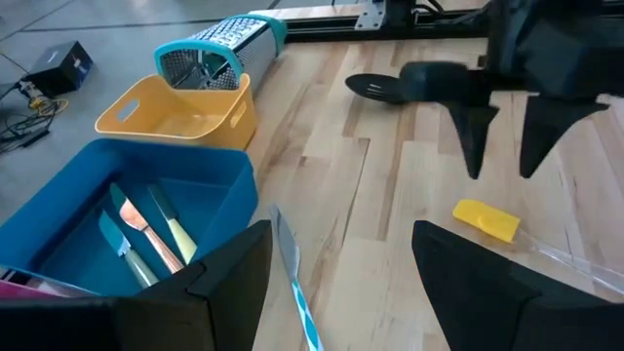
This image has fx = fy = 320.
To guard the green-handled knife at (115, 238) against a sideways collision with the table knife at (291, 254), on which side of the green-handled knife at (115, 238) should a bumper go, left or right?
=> Right.
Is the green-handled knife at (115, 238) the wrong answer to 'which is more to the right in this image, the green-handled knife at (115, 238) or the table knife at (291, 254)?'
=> Yes.
